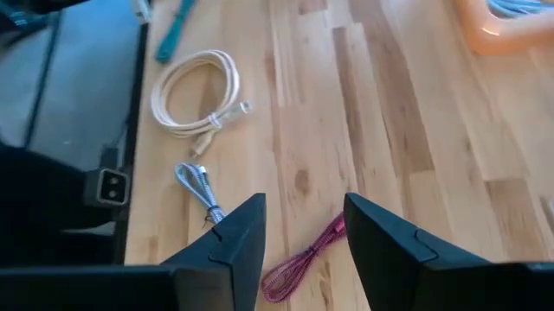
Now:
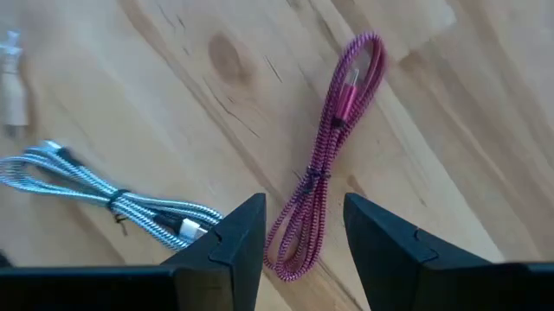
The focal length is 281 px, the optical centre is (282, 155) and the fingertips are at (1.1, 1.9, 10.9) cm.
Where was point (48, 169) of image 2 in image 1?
[194, 177]
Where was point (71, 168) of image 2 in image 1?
[205, 183]
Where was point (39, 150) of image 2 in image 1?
[195, 167]
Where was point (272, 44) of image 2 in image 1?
[324, 185]
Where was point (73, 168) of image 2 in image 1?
[205, 184]
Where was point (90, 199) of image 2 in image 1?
[203, 202]
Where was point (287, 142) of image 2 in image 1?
[307, 229]
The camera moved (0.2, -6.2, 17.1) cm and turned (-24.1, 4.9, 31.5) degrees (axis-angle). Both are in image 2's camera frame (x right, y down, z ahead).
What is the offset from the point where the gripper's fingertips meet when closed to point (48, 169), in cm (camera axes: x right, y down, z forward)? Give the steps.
In image 1: (194, 177)
Lens distortion: small
Without the rotation = (194, 177) rotated by (24.1, -4.9, -31.5) degrees = (159, 114)
Disparity in x = 159 - 48 = 111 px
Pixels from centre = 159 - 282 = -123 px
Depth = (focal length * move right - pixels from centre * move ahead) / disparity = (281 * 0.2 - (-123) * 17.1) / 111 = (56.2 - (-2103.3)) / 111 = 2159.5 / 111 = 19.5 cm
Right of the camera ≈ -16.5 cm
Down from the camera ≈ 1.0 cm
From the fingertips = (right, down, depth) - fingertips = (-16.5, 1.0, 19.5) - (1.1, 1.9, 10.9) = (-17.6, -0.9, 8.6) cm
Between the fingers? no
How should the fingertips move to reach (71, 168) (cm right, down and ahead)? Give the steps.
In image 1: (205, 183)
Lens distortion: small
Without the rotation = (205, 183) rotated by (24.1, -4.9, -31.5) degrees = (173, 113)
Disparity in x = 173 - 71 = 102 px
Pixels from centre = 173 - 282 = -109 px
Depth = (focal length * move right - pixels from centre * move ahead) / disparity = (281 * 0.2 - (-109) * 17.1) / 102 = (56.2 - (-1863.9)) / 102 = 1920.1 / 102 = 18.8 cm
Right of the camera ≈ -14.3 cm
Down from the camera ≈ 0.8 cm
From the fingertips = (right, down, depth) - fingertips = (-14.3, 0.8, 18.8) - (1.1, 1.9, 10.9) = (-15.4, -1.1, 7.9) cm
Between the fingers? no
